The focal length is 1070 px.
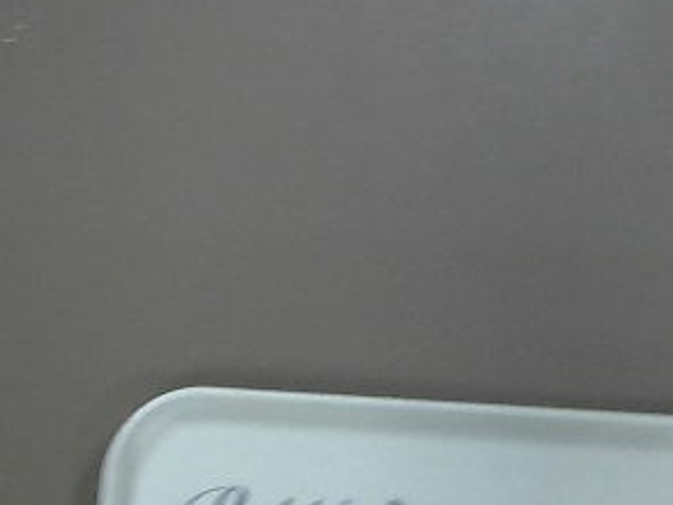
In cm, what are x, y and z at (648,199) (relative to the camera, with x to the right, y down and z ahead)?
(13.2, -2.3, 48.2)

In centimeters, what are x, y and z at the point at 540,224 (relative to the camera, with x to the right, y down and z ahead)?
(8.4, -1.2, 46.6)

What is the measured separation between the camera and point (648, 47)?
0.499m

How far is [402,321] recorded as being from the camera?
440 millimetres

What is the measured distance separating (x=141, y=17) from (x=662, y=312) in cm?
25.0

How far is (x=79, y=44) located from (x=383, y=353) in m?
0.176

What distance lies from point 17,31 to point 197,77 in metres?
0.076

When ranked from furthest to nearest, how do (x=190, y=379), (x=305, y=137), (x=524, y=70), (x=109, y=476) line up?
1. (x=524, y=70)
2. (x=305, y=137)
3. (x=190, y=379)
4. (x=109, y=476)

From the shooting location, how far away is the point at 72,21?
0.430 meters

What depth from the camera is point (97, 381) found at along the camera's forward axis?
0.402m

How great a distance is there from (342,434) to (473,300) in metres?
0.079

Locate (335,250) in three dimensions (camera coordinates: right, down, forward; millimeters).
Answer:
(-1, -1, 439)

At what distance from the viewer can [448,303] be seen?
0.447 meters

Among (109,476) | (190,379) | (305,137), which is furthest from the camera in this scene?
(305,137)

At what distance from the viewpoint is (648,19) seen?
19.76 inches

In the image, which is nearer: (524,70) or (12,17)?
(12,17)

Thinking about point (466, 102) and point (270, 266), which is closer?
point (270, 266)

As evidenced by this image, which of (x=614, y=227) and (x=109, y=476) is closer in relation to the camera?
(x=109, y=476)

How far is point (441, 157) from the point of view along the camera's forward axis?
461mm

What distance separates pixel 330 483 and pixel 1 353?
13.6 cm

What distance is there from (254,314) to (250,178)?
56 millimetres

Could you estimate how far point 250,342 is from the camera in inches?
16.60

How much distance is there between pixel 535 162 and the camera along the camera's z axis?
472 mm
